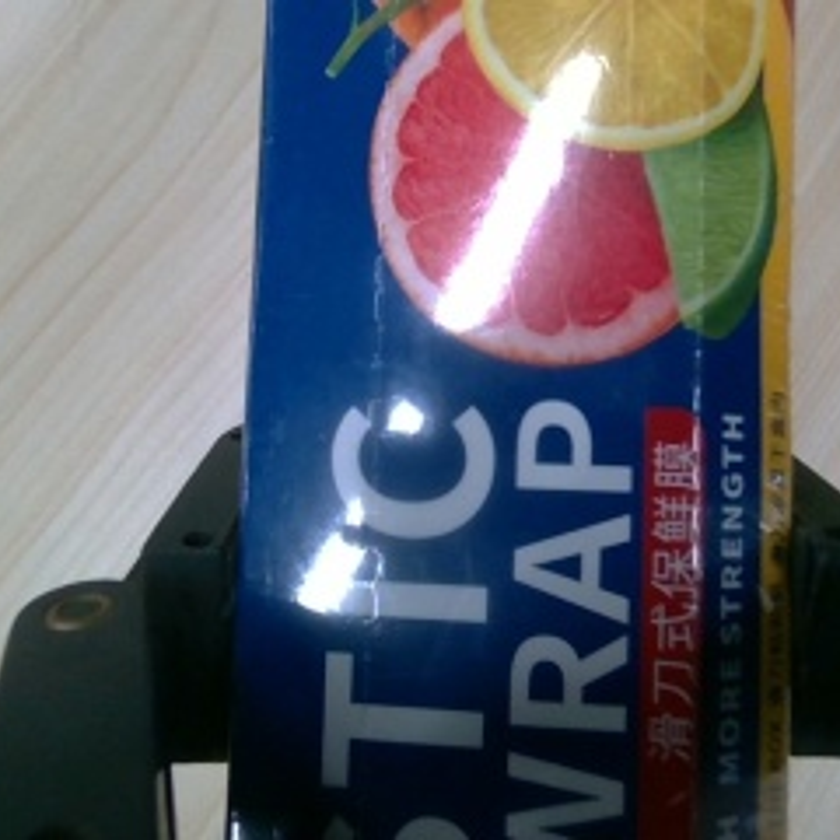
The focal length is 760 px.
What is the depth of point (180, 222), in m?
0.237
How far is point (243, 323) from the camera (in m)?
0.235
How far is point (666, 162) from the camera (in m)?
0.072
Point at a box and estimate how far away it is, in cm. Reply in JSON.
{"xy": [512, 659], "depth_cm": 7.1}
